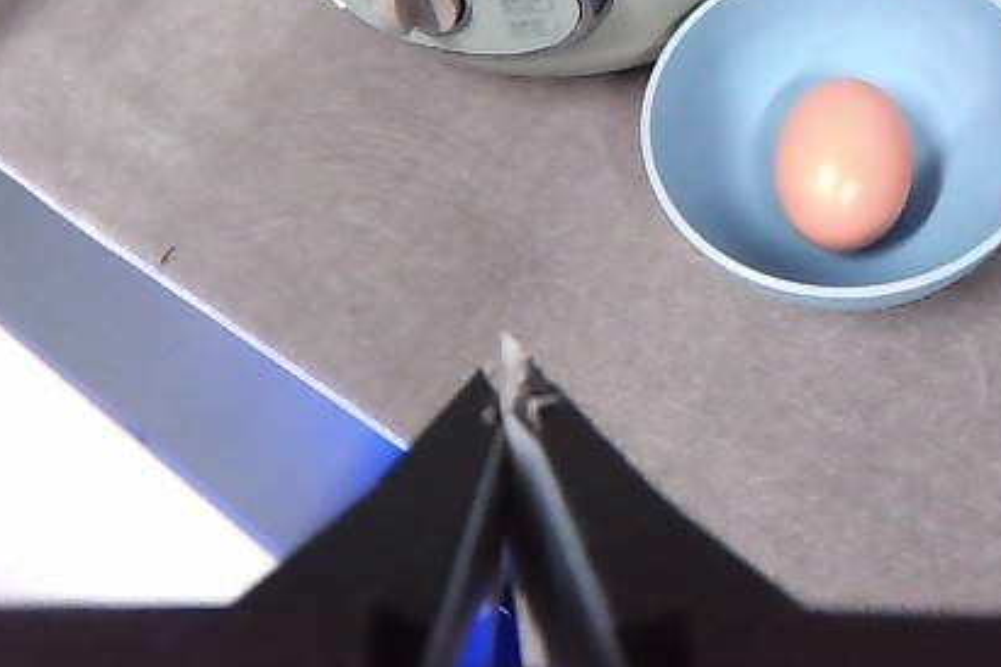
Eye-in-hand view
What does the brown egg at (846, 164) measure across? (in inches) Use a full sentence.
The width across the brown egg at (846, 164) works out to 1.6in.
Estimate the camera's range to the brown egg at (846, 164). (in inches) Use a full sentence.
From where the picture was taken, the brown egg at (846, 164) is about 13.4in away.
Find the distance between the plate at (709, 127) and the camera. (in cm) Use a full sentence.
Seen from the camera, the plate at (709, 127) lies at a depth of 37.0cm.
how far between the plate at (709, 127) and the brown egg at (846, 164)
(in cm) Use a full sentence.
In the real scene, the plate at (709, 127) and the brown egg at (846, 164) are separated by 4.9cm, point to point.
